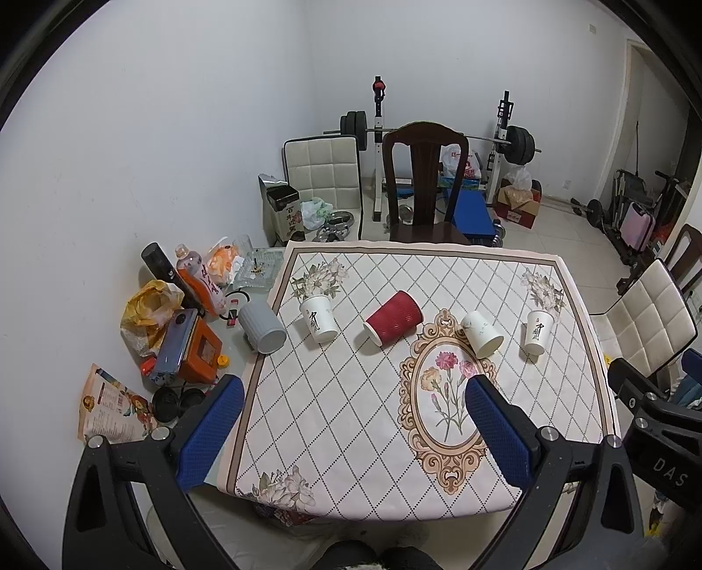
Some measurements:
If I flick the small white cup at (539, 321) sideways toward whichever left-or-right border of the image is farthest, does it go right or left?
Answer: left
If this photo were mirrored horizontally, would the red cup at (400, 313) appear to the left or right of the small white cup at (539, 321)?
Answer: right
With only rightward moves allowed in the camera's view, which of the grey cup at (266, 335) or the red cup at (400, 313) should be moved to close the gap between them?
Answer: the grey cup
